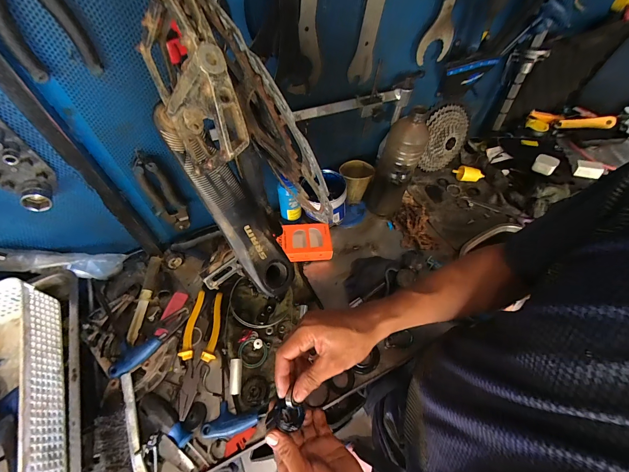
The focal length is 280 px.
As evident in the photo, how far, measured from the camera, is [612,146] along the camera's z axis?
728 mm

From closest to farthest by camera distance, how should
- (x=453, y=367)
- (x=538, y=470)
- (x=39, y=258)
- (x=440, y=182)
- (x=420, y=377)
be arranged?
(x=538, y=470) < (x=453, y=367) < (x=420, y=377) < (x=39, y=258) < (x=440, y=182)

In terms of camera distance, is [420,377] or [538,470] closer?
[538,470]

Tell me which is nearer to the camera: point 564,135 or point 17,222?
point 17,222

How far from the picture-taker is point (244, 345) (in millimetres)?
529

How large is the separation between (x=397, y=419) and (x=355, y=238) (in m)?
0.363

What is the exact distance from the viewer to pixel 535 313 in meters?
0.237

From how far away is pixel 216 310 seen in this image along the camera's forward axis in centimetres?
54.7

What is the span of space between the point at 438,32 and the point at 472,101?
247 mm

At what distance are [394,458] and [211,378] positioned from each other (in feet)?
1.054

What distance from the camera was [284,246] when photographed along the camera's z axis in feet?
2.004

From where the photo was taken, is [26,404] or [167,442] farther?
[167,442]

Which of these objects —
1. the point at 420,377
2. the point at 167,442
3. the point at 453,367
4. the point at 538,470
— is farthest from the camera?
the point at 167,442

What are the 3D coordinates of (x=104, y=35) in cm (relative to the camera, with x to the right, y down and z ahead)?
(-24.1, -23.0, 32.7)

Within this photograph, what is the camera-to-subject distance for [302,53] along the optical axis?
0.444 m

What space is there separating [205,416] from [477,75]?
0.822m

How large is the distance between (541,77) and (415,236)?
49.8 centimetres

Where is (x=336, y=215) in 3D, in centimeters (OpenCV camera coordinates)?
(5.1, -4.7, 64.5)

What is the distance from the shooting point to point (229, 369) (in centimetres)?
50.1

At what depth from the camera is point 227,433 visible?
438 mm

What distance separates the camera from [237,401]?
47.2 cm

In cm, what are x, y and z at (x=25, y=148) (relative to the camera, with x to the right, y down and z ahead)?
(-38.3, -11.5, 37.7)

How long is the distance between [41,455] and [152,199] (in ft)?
1.205
